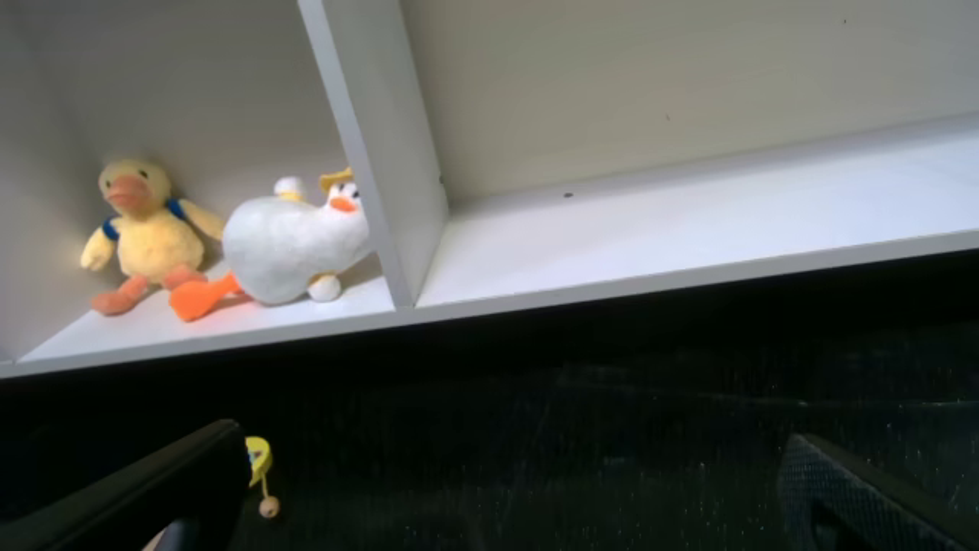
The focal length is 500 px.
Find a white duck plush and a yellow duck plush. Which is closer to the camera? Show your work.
White duck plush: pixel (294, 242), depth ≈ 33.9 cm
Yellow duck plush: pixel (161, 247), depth ≈ 43.0 cm
Comparison: 33.9 < 43.0
Closer to the camera: white duck plush
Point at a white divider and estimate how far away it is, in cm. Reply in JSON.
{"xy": [355, 28], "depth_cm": 29.2}
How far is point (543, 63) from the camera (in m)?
0.438
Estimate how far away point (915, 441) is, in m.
0.271
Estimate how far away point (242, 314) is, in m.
0.366
